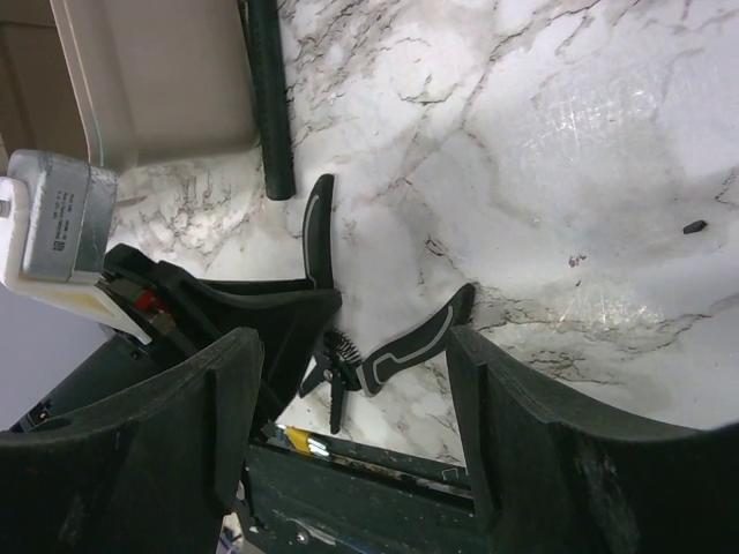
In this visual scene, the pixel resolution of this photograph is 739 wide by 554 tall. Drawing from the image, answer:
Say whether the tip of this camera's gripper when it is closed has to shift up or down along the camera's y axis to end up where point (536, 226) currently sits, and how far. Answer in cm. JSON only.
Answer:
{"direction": "up", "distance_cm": 4.2}

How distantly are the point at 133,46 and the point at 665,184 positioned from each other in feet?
0.815

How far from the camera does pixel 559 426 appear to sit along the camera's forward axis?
6.9 cm

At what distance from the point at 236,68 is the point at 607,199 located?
0.739ft

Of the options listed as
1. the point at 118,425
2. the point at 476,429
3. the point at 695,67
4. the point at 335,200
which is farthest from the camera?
the point at 335,200

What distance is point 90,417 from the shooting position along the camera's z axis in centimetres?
7.8

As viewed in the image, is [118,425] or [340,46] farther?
[340,46]

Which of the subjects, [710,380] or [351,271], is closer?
[710,380]

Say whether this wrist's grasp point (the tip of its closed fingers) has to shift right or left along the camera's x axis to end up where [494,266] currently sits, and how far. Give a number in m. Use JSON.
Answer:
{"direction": "right", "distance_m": 0.062}

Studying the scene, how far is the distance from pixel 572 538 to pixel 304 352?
0.208 metres

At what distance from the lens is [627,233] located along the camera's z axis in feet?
0.544

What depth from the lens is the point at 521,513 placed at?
0.080 meters

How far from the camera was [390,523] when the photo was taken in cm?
31.1

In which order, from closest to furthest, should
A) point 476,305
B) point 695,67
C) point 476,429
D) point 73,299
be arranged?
point 476,429 < point 695,67 < point 73,299 < point 476,305

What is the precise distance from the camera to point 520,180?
189 millimetres

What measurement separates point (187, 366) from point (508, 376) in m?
0.074

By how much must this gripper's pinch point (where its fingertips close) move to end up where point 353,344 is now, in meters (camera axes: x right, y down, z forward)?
(-0.006, 0.022, 0.141)

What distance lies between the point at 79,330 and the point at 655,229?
0.775 m

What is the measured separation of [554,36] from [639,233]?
0.079 metres

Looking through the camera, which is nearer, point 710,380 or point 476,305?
point 710,380

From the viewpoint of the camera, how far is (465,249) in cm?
21.6

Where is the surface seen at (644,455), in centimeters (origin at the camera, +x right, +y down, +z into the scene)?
(2.7, 1.7, 4.4)

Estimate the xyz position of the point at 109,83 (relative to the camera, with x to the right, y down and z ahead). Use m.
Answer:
(-0.127, -0.094, 0.215)

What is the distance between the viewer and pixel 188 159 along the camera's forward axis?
10.32 inches

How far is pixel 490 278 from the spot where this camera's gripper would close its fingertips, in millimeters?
88

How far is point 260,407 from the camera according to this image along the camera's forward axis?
0.231 metres

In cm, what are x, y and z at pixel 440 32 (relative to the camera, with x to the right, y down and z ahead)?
(3.0, -10.9, 19.8)
